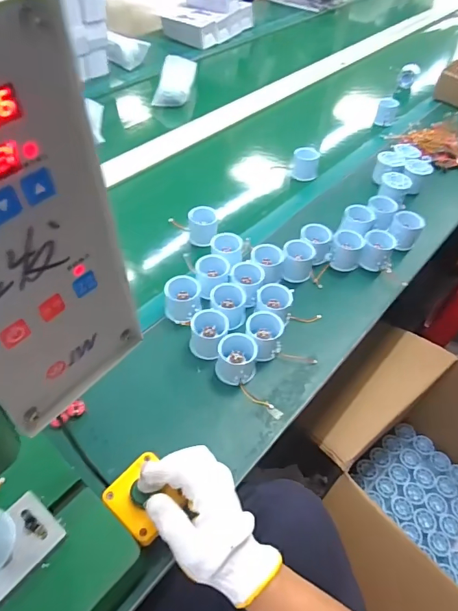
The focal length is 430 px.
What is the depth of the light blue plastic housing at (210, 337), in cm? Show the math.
Edge pixels: (208, 308), (208, 360)
True span ≈ 7.5 cm
Span in pixels = 360 − 308 = 52 px
Depth = focal length × true span ÷ span in pixels = 430 × 7.5 ÷ 52 = 62.0 cm
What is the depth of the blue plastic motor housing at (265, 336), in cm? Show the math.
Edge pixels: (265, 310), (265, 362)
True span ≈ 7.4 cm
Span in pixels = 362 − 310 = 52 px
Depth = focal length × true span ÷ span in pixels = 430 × 7.4 ÷ 52 = 61.2 cm
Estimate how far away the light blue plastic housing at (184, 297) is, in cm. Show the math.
Edge pixels: (183, 275), (183, 325)
True span ≈ 7.7 cm
Span in pixels = 325 − 275 = 50 px
Depth = focal length × true span ÷ span in pixels = 430 × 7.7 ÷ 50 = 66.2 cm
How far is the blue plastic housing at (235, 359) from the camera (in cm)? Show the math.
Edge pixels: (236, 332), (236, 386)
True span ≈ 7.5 cm
Span in pixels = 386 − 332 = 54 px
Depth = focal length × true span ÷ span in pixels = 430 × 7.5 ÷ 54 = 59.7 cm
